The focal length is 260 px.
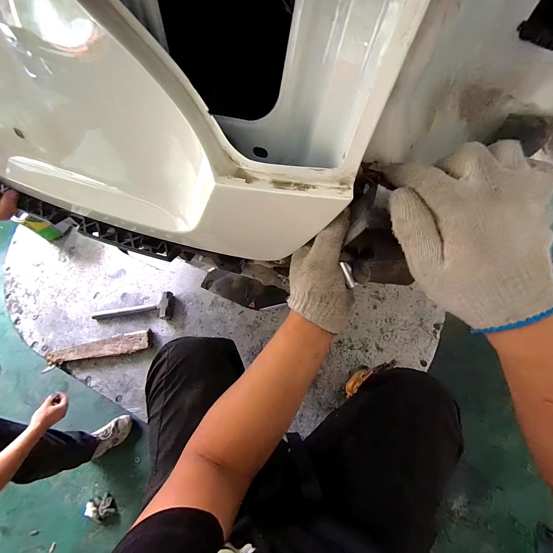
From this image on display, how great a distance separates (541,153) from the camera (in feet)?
0.78

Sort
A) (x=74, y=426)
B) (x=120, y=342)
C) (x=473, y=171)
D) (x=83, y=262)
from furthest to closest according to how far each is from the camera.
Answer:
(x=74, y=426), (x=83, y=262), (x=120, y=342), (x=473, y=171)

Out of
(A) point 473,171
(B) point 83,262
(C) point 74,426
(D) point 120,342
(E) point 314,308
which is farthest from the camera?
(C) point 74,426

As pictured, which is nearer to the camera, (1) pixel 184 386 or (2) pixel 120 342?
(1) pixel 184 386

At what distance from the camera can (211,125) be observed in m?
0.23

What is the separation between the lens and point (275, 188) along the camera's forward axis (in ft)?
0.75

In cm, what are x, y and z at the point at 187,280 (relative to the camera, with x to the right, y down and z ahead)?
(-37.3, 1.8, 107.7)

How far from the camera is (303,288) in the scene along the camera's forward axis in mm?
278

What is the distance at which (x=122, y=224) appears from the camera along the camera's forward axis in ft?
1.40

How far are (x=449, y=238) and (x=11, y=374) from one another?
7.019ft

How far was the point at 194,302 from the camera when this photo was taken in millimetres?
1037

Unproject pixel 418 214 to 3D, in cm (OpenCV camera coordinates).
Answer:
(10.8, -4.7, 19.6)

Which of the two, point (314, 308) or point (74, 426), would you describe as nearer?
point (314, 308)

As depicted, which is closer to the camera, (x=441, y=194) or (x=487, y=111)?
(x=441, y=194)

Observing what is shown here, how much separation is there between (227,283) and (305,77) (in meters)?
1.44

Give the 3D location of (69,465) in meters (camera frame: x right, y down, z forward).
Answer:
(-0.904, 0.826, 1.121)

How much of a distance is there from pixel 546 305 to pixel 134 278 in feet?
4.01

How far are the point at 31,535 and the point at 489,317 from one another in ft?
6.79

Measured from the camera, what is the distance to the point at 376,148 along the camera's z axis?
0.25m

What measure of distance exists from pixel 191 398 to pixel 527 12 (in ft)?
1.92

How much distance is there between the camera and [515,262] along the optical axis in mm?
176

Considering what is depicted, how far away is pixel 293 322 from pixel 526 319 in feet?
0.64

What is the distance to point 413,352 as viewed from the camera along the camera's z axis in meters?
0.89
